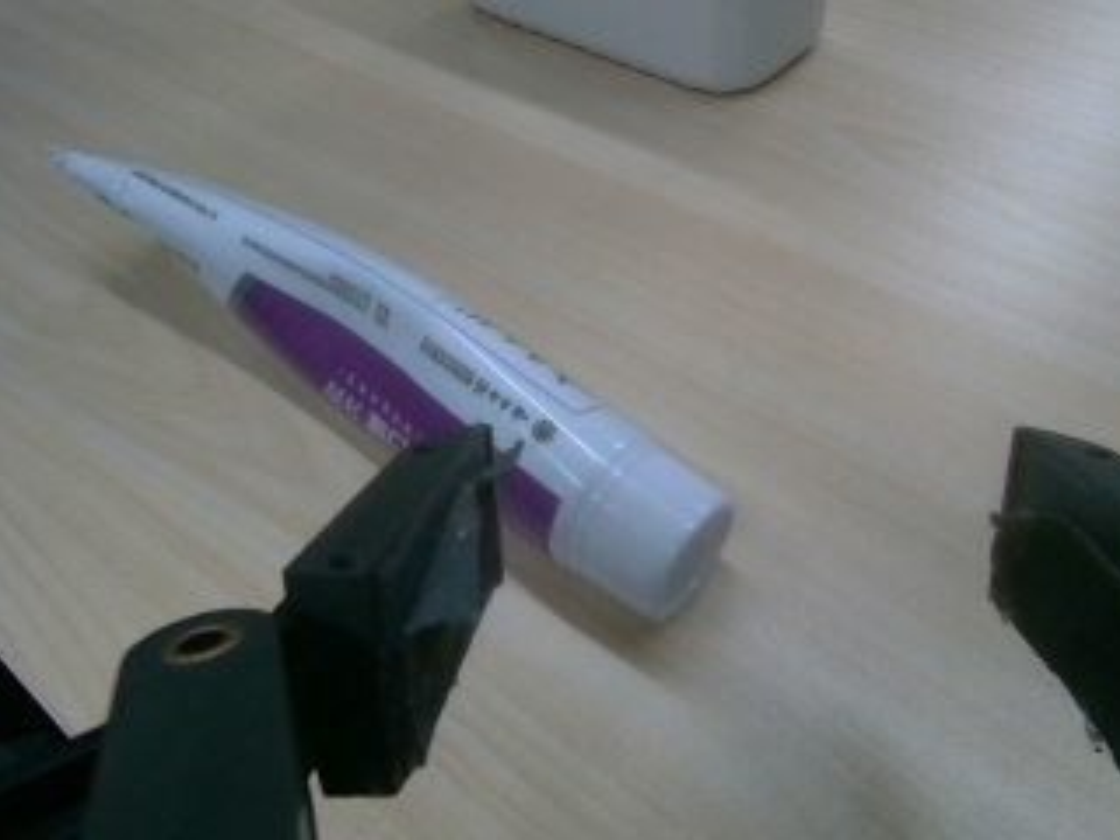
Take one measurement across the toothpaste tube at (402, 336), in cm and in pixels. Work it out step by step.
Actual span ≈ 3.5 cm
Edge pixels: (349, 414), (437, 287)
Apparent span = √((437 − 349)² + (414 − 287)²) = 155 px
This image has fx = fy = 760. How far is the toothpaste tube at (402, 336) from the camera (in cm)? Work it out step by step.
Distance = focal length × actual span ÷ apparent span = 760 × 3.5 ÷ 155 = 17.2 cm
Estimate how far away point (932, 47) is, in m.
0.285
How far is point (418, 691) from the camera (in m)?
0.072
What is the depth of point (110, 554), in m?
0.163
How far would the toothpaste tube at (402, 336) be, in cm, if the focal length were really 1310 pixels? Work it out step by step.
Distance = focal length × actual span ÷ apparent span = 1310 × 3.5 ÷ 155 = 29.6 cm
